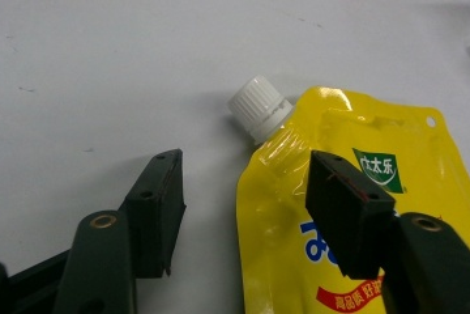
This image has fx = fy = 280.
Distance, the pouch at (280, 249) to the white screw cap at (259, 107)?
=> 6 cm
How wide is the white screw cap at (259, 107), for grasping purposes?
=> 2 cm
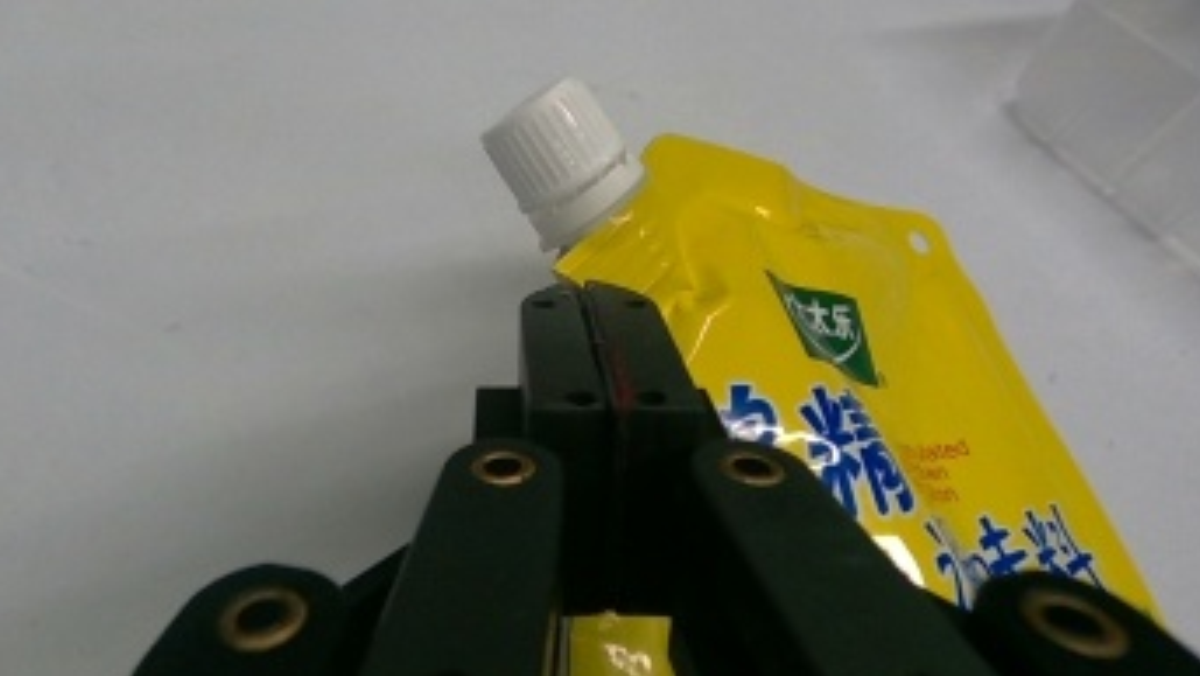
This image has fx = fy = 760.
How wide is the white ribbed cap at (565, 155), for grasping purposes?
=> 2 cm
